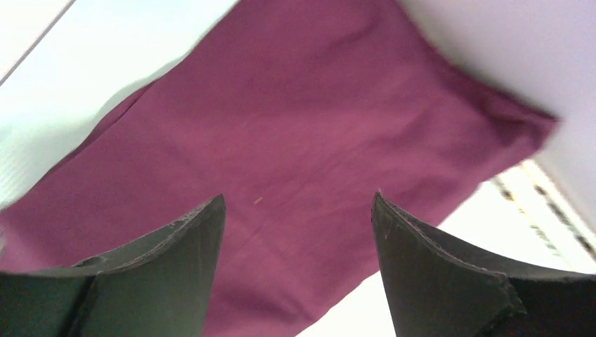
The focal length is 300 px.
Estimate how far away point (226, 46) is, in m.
0.29
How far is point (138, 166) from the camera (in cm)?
31.2
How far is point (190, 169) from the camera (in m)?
0.31
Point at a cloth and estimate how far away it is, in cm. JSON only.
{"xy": [313, 111], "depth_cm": 30.0}
